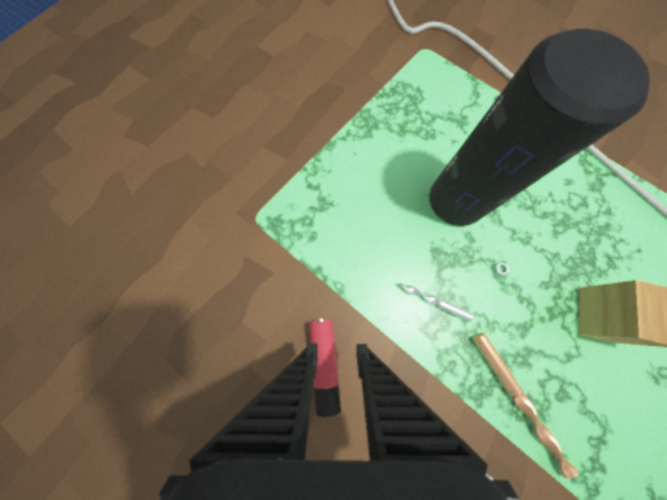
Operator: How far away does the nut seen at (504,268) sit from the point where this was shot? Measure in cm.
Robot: 22.5
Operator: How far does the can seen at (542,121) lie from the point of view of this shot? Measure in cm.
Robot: 12.1
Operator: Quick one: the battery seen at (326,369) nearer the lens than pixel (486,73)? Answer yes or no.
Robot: Yes
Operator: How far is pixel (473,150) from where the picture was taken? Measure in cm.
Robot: 16.5
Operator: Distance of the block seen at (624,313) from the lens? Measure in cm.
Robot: 18.4
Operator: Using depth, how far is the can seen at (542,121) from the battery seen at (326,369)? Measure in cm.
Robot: 19.0
